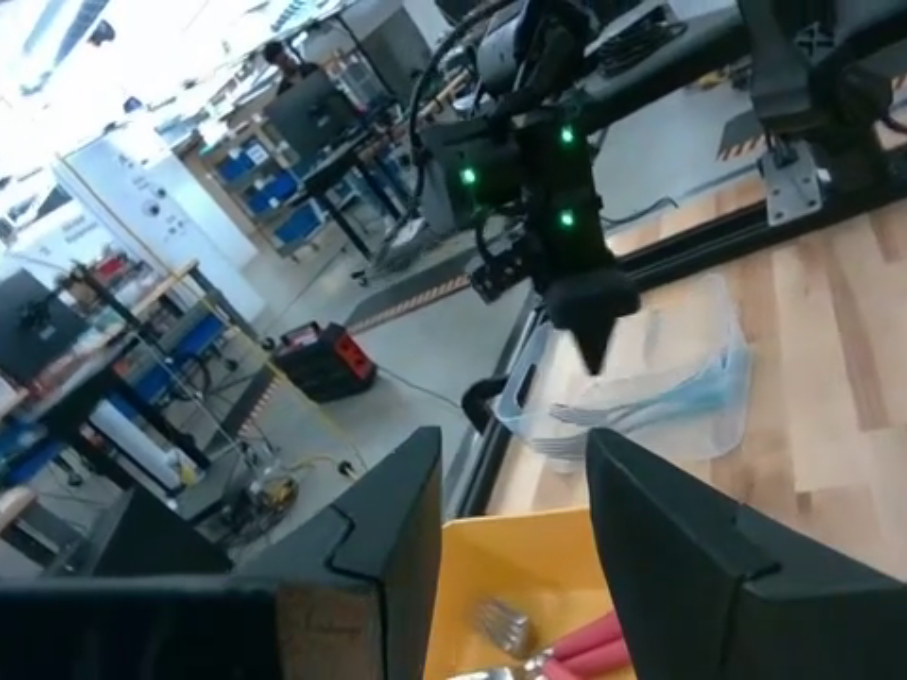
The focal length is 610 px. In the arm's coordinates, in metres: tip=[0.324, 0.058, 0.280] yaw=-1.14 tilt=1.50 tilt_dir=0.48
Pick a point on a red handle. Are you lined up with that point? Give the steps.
Red handle: pixel (599, 631)
Going straight down, the gripper lands: below the picture
Offset right in the picture ≈ -0.080 m
Offset up in the picture ≈ 0.183 m
Picture right, in the arm's axes = (cos(yaw), sin(yaw)) = (cos(-1.14), sin(-1.14)) = (0.418, -0.909)
Picture up, in the arm's axes = (-sin(yaw), cos(yaw)) = (0.909, 0.418)
Move = offset right · picture right + offset up · picture up = -0.080 · (0.418, -0.909) + 0.183 · (0.909, 0.418) = (0.133, 0.149) m
Goal = tip + move = (0.324, 0.058) + (0.133, 0.149) = (0.457, 0.207) m
Distance to move = √(0.133² + 0.149²) = 0.200 m
Lined up (within 0.02 m)? 0.200 ≥ 0.02, so no
